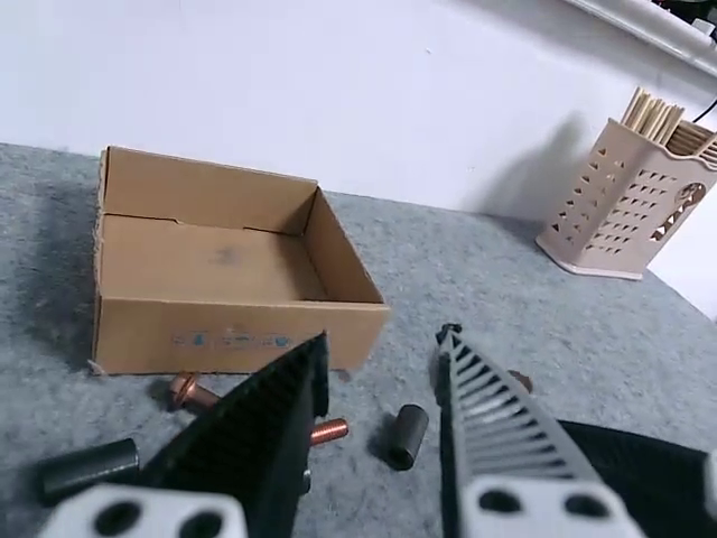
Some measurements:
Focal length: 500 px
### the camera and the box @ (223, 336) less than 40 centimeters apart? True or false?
true

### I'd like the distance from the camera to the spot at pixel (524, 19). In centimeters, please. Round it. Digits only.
48

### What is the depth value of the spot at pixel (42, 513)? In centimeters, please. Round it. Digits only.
19

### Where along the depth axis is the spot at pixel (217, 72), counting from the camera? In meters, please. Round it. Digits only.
0.41

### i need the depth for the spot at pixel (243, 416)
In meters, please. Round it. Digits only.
0.10

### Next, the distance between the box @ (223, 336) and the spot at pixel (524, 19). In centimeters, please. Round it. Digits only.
42

